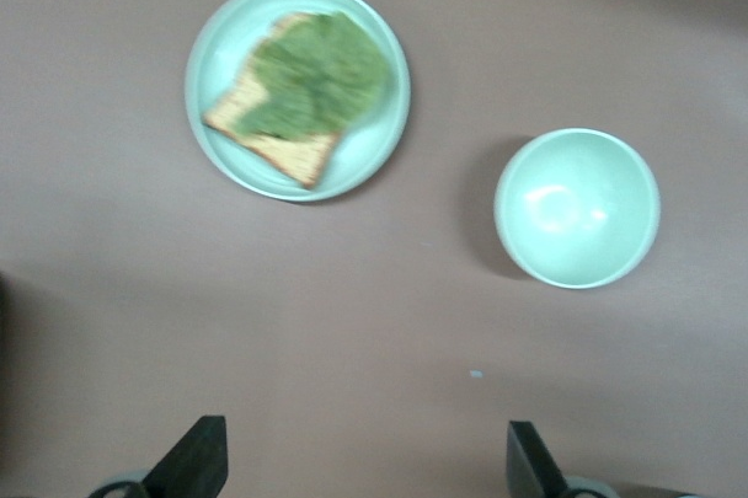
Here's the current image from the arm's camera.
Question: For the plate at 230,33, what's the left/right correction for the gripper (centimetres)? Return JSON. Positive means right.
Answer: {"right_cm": -14.6}

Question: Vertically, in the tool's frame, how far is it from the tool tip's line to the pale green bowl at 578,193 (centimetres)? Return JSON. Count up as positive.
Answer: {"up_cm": 10.5}

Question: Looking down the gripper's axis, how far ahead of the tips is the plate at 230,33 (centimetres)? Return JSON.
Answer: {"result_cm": 30.1}

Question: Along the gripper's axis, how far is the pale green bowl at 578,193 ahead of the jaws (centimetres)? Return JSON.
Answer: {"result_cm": 28.7}

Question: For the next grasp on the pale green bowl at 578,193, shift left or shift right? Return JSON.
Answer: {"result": "right"}

